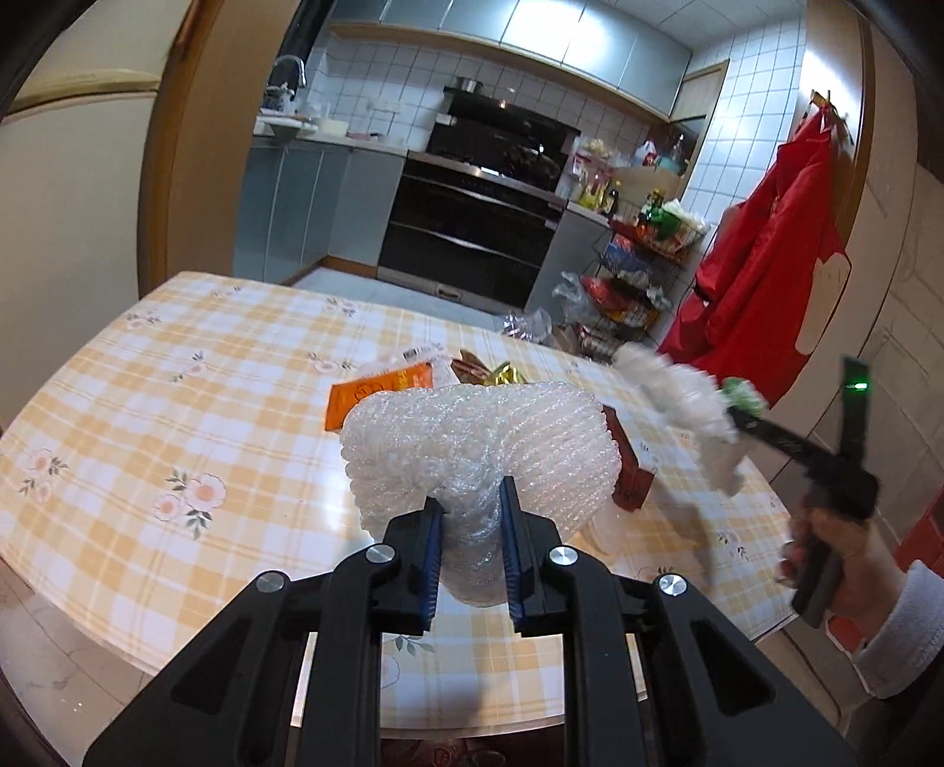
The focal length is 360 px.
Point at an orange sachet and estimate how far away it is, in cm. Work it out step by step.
Location: (346, 395)
Edges: (326, 411), (430, 365)
Size in the image = √((430 - 326)² + (411 - 365)²) = 114 px
Physical size ≈ 12.5 cm
Distance from the camera = focal length · physical size / size in the image = 360 · 12.5 / 114 = 39.5 cm
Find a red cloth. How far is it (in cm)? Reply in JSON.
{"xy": [755, 278], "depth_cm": 59.8}
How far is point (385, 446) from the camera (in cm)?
13.4
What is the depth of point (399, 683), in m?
0.177
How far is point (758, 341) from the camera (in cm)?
63.8
